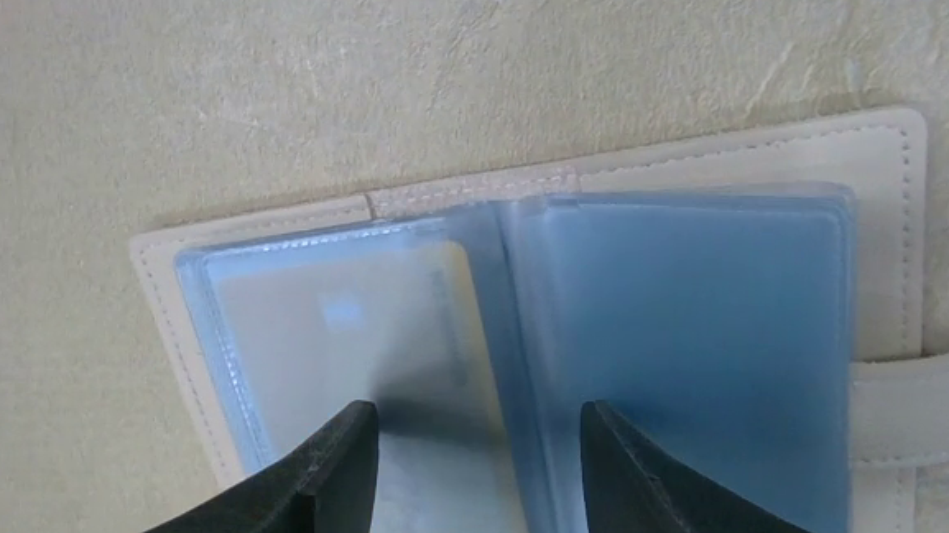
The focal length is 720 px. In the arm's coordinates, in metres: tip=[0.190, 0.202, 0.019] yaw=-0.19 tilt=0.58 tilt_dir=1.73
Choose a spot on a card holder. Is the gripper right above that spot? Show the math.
Card holder: pixel (479, 315)
Where the gripper would land: (482, 405)
Offset right in the image ≈ 0.000 m
Offset up in the image ≈ 0.020 m
Image right, in the arm's axes = (cos(yaw), sin(yaw)) = (cos(-0.19), sin(-0.19)) = (0.982, -0.189)
Image up, in the arm's axes = (-sin(yaw), cos(yaw)) = (0.189, 0.982)
Move = offset right × image right + offset up × image up = 0.000 × (0.982, -0.189) + 0.020 × (0.189, 0.982) = (0.004, 0.020) m
Target = tip + move = (0.190, 0.202) + (0.004, 0.020) = (0.194, 0.222) m
Distance to move = √(0.004² + 0.020²) = 0.02040 m
Lined up (within 0.02 m)? 0.02040 ≥ 0.02, so no
